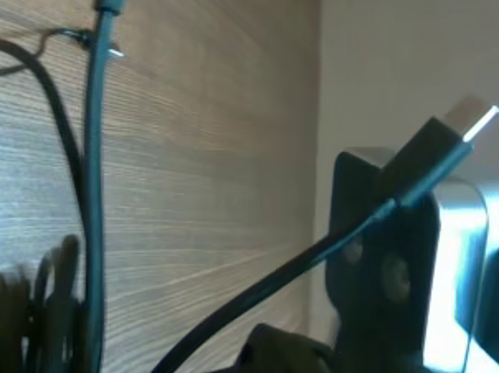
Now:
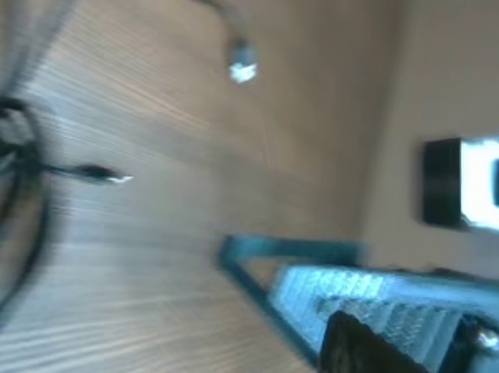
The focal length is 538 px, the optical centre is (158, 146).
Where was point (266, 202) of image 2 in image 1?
[198, 183]
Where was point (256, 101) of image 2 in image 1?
[166, 87]
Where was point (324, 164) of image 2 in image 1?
[253, 134]
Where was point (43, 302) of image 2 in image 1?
out of view
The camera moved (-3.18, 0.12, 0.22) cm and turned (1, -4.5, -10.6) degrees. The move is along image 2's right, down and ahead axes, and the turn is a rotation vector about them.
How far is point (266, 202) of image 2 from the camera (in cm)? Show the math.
Match in image 1: (198, 183)
Lens distortion: small
Without the rotation = (198, 183) rotated by (-1, 4.5, 10.6) degrees = (232, 203)
Disparity in x = 232 - 266 = -34 px
Pixels from centre = 232 - 158 = 74 px
Depth = (focal length * move right - pixels from centre * move ahead) / disparity = (538 * (-3.18) - 74 * 0.22) / (-34) = (-1710.84 - 16.28) / (-34) = -1727.12 / (-34) = 50.8 cm
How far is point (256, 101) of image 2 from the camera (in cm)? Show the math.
Match in image 1: (166, 87)
Lens distortion: small
Without the rotation = (166, 87) rotated by (-1, 4.5, 10.6) degrees = (218, 103)
Disparity in x = 218 - 256 = -38 px
Pixels from centre = 218 - 158 = 60 px
Depth = (focal length * move right - pixels from centre * move ahead) / disparity = (538 * (-3.18) - 60 * 0.22) / (-38) = (-1710.84 - 13.2) / (-38) = -1724.04 / (-38) = 45.4 cm
